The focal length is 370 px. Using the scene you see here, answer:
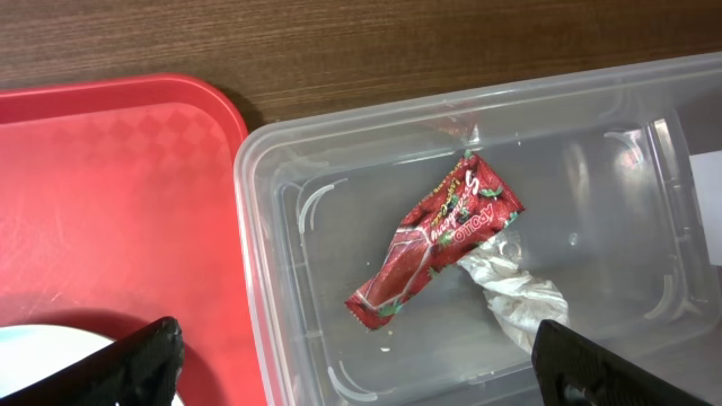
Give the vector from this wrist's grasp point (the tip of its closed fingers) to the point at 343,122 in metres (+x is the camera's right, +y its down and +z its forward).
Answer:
(-0.006, -0.069, 0.065)

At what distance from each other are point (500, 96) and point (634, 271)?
0.210 metres

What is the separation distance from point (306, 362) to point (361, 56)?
213mm

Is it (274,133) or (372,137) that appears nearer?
(274,133)

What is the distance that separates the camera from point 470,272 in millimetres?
248

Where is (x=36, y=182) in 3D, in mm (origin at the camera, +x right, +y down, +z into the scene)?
(-198, -12, 223)

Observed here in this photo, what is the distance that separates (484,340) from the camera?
26.1cm

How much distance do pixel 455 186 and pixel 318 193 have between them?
93 millimetres

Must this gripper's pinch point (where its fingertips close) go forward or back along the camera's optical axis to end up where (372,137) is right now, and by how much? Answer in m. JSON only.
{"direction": "forward", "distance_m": 0.091}

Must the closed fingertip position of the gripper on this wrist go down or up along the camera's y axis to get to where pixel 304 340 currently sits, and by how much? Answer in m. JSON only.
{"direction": "down", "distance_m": 0.054}

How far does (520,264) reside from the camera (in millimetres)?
270

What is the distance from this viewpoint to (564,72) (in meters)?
0.292

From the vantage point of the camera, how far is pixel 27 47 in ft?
0.754

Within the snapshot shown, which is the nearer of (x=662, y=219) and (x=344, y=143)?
(x=344, y=143)

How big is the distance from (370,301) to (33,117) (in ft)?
0.783

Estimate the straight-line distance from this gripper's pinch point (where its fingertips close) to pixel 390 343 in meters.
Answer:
0.169

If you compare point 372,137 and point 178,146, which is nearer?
point 372,137

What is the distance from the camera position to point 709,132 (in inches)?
10.84

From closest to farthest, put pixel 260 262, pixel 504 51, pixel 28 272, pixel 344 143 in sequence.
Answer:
pixel 260 262, pixel 344 143, pixel 28 272, pixel 504 51

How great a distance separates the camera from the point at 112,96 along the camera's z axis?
0.226 meters

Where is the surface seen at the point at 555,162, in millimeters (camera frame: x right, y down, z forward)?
(152, -30, 280)

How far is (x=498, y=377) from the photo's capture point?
261 mm

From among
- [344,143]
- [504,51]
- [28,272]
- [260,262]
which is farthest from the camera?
[504,51]

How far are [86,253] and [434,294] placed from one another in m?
0.227

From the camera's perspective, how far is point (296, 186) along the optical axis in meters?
0.246

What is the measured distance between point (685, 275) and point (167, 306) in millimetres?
390

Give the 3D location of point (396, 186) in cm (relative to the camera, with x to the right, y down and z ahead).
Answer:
(2.7, -1.0, 25.8)
